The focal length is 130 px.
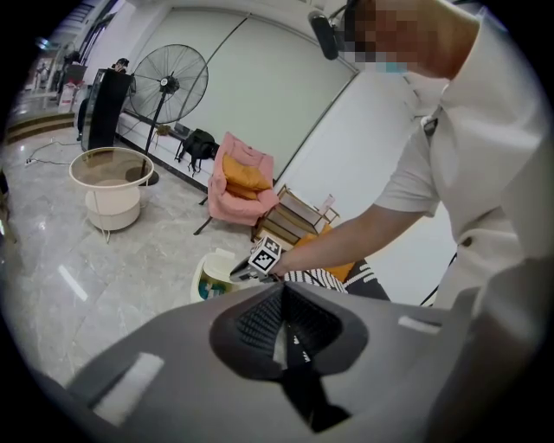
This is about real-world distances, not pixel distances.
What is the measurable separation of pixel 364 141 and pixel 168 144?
8.390 feet

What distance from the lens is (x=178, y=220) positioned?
1.064 m

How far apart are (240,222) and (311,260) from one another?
979 mm

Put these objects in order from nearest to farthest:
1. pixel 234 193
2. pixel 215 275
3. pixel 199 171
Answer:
pixel 215 275
pixel 234 193
pixel 199 171

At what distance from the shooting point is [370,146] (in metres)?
1.321

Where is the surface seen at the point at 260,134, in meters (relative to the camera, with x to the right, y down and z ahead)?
(-0.228, -1.096, 1.495)

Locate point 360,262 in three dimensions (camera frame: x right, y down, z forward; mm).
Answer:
(839, 438, 1161)

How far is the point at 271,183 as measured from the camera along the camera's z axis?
1418 millimetres

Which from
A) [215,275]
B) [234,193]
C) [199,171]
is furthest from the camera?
[199,171]

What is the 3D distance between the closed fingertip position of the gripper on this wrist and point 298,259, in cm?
27.3

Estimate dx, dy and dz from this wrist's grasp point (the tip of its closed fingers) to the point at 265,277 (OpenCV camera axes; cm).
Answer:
(-4.7, 12.7, 27.5)

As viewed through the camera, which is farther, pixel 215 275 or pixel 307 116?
pixel 307 116

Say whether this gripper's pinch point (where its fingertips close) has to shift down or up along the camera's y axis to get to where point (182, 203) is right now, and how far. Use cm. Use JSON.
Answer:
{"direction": "up", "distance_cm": 22.9}

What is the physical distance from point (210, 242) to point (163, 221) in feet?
1.561

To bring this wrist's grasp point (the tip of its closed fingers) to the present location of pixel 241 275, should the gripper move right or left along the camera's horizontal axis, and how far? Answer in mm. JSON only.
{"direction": "left", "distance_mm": 125}

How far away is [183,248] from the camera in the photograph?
35.42 inches

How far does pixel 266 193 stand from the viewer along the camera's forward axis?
1289 mm

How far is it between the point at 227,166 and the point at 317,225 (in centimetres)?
135.8

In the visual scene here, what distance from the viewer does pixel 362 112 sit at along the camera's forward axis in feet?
3.828

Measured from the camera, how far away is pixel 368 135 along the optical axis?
1.271 metres

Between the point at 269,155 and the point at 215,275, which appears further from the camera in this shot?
the point at 269,155

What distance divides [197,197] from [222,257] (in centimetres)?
123.1

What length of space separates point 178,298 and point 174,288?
7.0 centimetres

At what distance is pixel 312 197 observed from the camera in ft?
5.280

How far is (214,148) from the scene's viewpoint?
149.8cm

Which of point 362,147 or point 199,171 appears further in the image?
point 199,171

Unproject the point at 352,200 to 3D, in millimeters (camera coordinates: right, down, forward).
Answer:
(998, -258, 1591)
